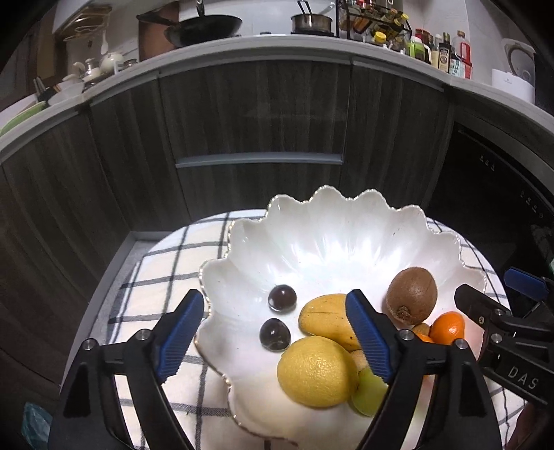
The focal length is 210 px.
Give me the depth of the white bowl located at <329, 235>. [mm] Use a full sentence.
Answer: The white bowl located at <329, 235> lies at roughly 261 millimeters from the camera.
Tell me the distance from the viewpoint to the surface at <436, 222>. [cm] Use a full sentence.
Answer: The surface at <436, 222> lies at roughly 31.7 centimeters from the camera.
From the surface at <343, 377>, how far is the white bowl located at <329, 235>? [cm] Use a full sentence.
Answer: Measured point to point, the surface at <343, 377> and the white bowl located at <329, 235> are 17.7 centimeters apart.
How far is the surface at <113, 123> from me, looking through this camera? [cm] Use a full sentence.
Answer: The surface at <113, 123> appears at a camera distance of 54.0 centimeters.
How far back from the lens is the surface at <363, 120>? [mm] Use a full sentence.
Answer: The depth of the surface at <363, 120> is 558 millimeters.
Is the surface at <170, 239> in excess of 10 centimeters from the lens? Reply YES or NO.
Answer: YES.
